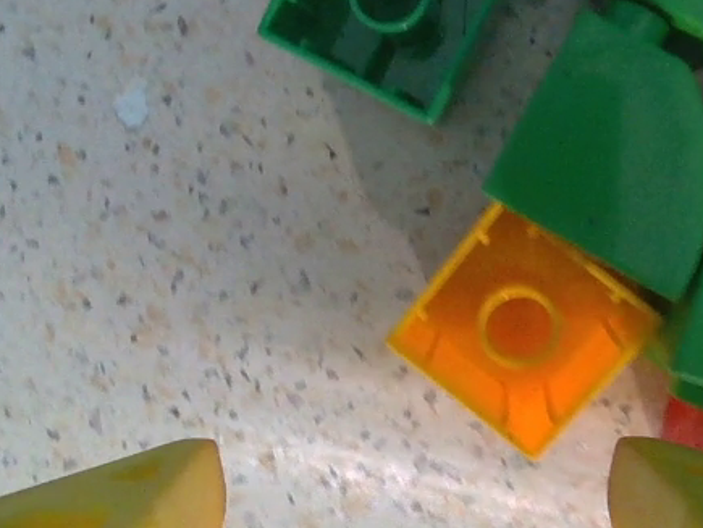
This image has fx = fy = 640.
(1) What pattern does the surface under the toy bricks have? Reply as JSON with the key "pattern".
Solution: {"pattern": "speckled"}
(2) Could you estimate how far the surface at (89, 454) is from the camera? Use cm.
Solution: 15 centimeters.
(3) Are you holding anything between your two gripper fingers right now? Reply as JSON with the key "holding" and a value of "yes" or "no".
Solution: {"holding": "no"}
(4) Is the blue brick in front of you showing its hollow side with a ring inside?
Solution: There is no blue brick in view; the bricks showing a hollow side with a ring inside are orange-yellow and green.
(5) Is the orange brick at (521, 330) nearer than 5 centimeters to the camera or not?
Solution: No.
